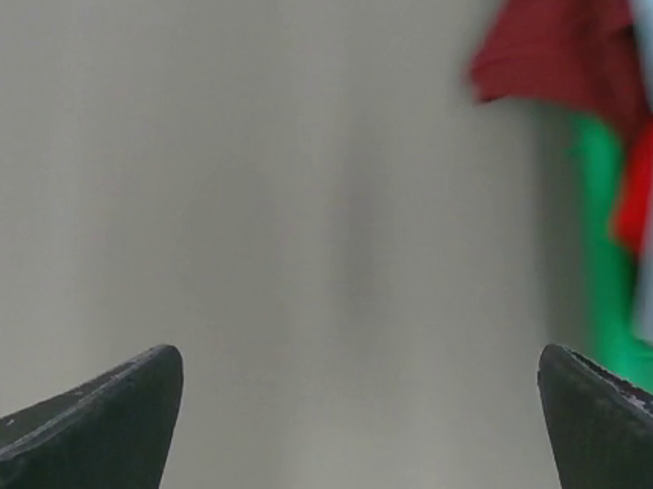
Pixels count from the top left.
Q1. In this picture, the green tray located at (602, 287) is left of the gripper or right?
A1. right

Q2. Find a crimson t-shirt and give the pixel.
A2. (559, 33)

